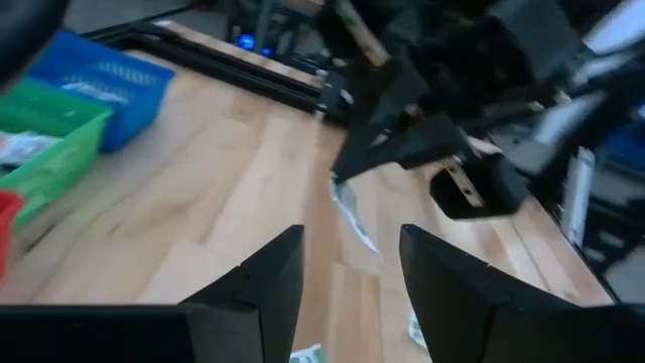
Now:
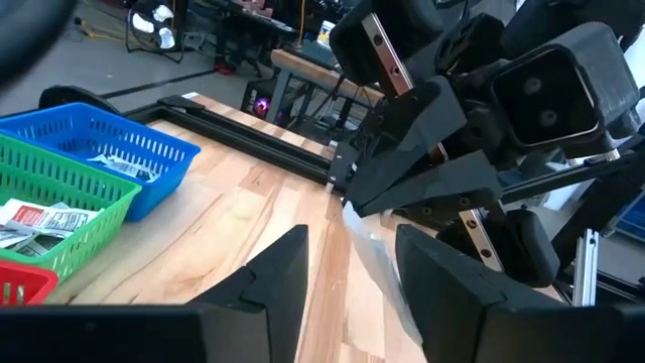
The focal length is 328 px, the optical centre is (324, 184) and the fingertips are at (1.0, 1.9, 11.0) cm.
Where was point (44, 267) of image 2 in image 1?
[6, 192]
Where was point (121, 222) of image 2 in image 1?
[95, 150]
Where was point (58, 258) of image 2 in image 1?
[23, 185]
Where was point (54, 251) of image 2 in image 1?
[13, 176]
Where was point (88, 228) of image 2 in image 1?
[51, 154]
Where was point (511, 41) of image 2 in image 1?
out of view
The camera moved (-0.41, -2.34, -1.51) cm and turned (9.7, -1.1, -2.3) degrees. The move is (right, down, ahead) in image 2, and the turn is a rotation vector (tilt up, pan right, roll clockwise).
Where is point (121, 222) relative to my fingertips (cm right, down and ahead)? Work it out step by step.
Same point in image 1: (95, 150)
Lens distortion: small
Corrected for the turn = (95, 150) rotated by (-9.7, 1.1, 2.3) degrees = (106, 197)
Parallax in y = 197 − 222 = -25 px
Pixels from centre = 197 − 184 = 13 px
Depth = (focal length × move down − pixels from centre × move ahead) / parallax = (328 × (-2.34) − 13 × (-1.51)) / (-25) = (-767.52 − (-19.63)) / (-25) = -747.89 / (-25) = 29.9 cm
Right of the camera ≈ -18.7 cm
Down from the camera ≈ 3.5 cm
From the fingertips = (right, down, depth) − fingertips = (-18.7, 3.5, 29.9) − (1.0, 1.9, 11.0) = (-19.7, 1.6, 18.9) cm
Between the fingers? no
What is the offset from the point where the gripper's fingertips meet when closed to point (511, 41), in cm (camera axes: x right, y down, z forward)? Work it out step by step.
Same point in image 1: out of view, so can't triangulate
Depth ≈ 20.9 cm
Right of the camera ≈ 12.1 cm
Down from the camera ≈ -9.2 cm
From the fingertips = (right, down, depth) − fingertips = (12.1, -9.2, 20.9) − (1.0, 1.9, 11.0) = (11.1, -11.1, 9.9) cm
Between the fingers? no
